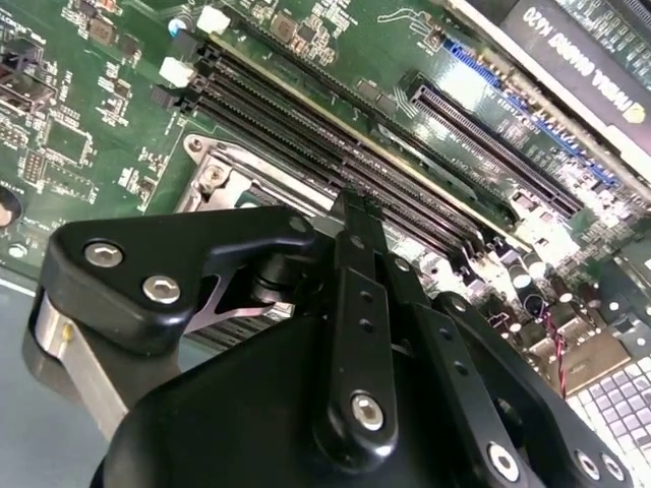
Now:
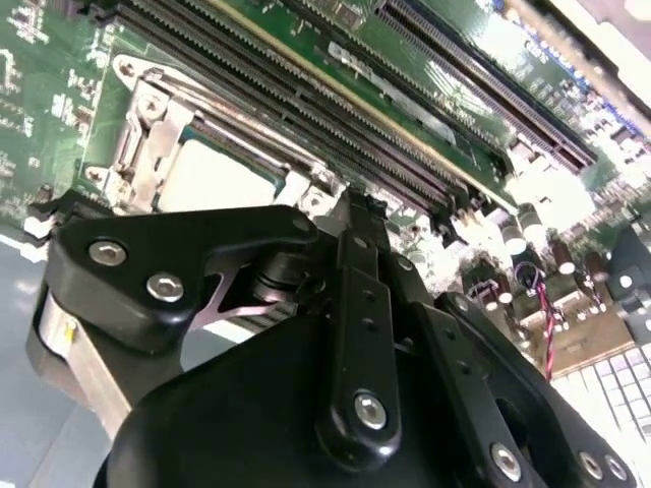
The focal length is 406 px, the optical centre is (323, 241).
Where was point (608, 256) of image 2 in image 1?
[596, 286]
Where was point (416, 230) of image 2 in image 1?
[436, 272]
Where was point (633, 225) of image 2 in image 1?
[614, 258]
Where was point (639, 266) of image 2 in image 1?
[622, 293]
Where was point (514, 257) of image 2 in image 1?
[519, 291]
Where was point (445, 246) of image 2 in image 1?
[466, 285]
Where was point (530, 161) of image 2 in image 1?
[530, 210]
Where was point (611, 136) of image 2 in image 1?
[592, 188]
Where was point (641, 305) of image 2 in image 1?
[631, 325]
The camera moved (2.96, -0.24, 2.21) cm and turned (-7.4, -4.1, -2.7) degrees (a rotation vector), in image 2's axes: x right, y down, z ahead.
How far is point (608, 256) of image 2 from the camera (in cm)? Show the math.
In image 1: (596, 286)
Lens distortion: small
Corrected for the turn = (596, 286) rotated by (7.4, 4.1, 2.7) degrees = (637, 248)
Shift in x = 637 - 608 = 29 px
Pixels from centre = 637 - 323 = 314 px
Depth = (focal length * move right - pixels from centre * move ahead) / shift = (406 * 2.96 - 314 * 2.21) / 29 = (1201.76 - 693.94) / 29 = 507.82 / 29 = 17.5 cm
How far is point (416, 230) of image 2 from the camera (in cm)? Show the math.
In image 1: (436, 272)
Lens distortion: small
Corrected for the turn = (436, 272) rotated by (7.4, 4.1, 2.7) degrees = (467, 226)
Shift in x = 467 - 416 = 51 px
Pixels from centre = 467 - 323 = 144 px
Depth = (focal length * move right - pixels from centre * move ahead) / shift = (406 * 2.96 - 144 * 2.21) / 51 = (1201.76 - 318.24) / 51 = 883.52 / 51 = 17.3 cm
